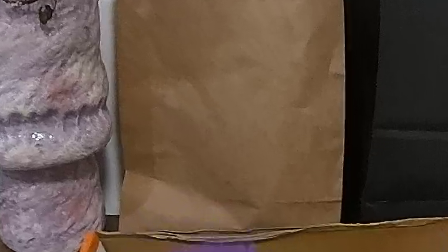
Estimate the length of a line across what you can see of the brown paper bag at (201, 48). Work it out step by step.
Physical size ≈ 20.1 cm
Opposite edges: (116, 50), (342, 46)
Apparent size = √((342 − 116)² + (50 − 46)²) = 226 px
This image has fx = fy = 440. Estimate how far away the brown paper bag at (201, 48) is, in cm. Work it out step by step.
Distance = focal length × physical size ÷ apparent size = 440 × 20.1 ÷ 226 = 39.1 cm
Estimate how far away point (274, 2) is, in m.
0.346
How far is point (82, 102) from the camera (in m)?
0.338
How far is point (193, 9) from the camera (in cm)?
35.9
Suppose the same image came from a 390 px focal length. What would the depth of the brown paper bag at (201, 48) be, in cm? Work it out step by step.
Distance = focal length × physical size ÷ apparent size = 390 × 20.1 ÷ 226 = 34.7 cm
